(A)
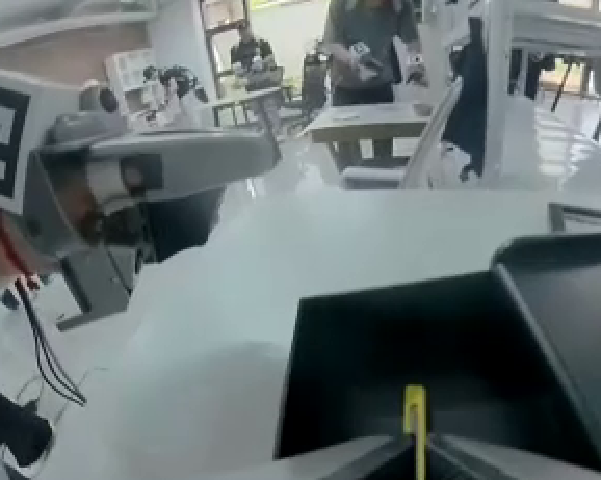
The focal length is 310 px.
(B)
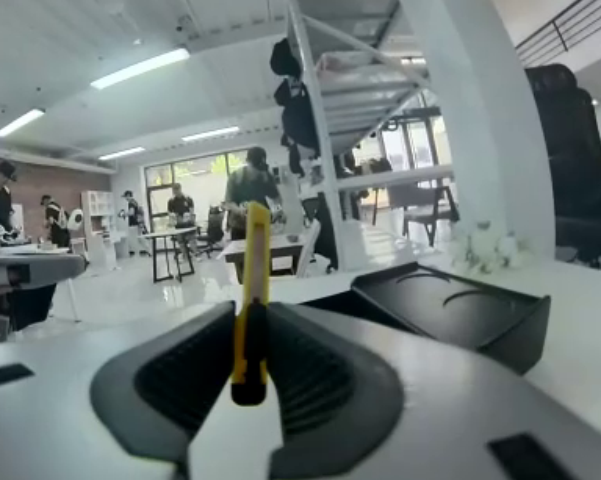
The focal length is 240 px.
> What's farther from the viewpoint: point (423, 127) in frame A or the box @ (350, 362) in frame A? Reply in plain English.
Comparing the box @ (350, 362) in frame A and point (423, 127) in frame A, the more distant object is point (423, 127) in frame A.
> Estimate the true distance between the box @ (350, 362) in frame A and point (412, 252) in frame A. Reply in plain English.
distance from the box @ (350, 362) in frame A to point (412, 252) in frame A is roughly 15.5 cm
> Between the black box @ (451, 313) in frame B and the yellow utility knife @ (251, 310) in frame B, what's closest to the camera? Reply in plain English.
Of the black box @ (451, 313) in frame B and the yellow utility knife @ (251, 310) in frame B, the one in front from the camera's view is the yellow utility knife.
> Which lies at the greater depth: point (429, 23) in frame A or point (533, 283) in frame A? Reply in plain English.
Comparing point (533, 283) in frame A and point (429, 23) in frame A, the more distant object is point (429, 23) in frame A.
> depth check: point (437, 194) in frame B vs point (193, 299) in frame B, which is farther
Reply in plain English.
From the camera's viewpoint, the farther of point (437, 194) in frame B and point (193, 299) in frame B is point (193, 299) in frame B.
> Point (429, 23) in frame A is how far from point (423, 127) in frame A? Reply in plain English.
The 3D distance between point (423, 127) in frame A and point (429, 23) in frame A comes to 345.0 cm.
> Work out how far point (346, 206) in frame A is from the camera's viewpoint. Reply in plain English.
Point (346, 206) in frame A appears at a camera distance of 42.8 cm.
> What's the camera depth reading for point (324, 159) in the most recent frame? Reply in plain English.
The distance from the camera to point (324, 159) in the most recent frame comes out to 74.8 cm.
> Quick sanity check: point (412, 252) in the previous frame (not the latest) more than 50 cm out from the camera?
No.
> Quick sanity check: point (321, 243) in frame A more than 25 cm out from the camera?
Yes.
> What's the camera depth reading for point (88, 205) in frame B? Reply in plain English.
Along the camera's viewing axis, point (88, 205) in frame B is 350.9 cm out.
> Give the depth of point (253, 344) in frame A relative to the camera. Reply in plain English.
The distance between the lens and point (253, 344) in frame A is 25.9 cm.
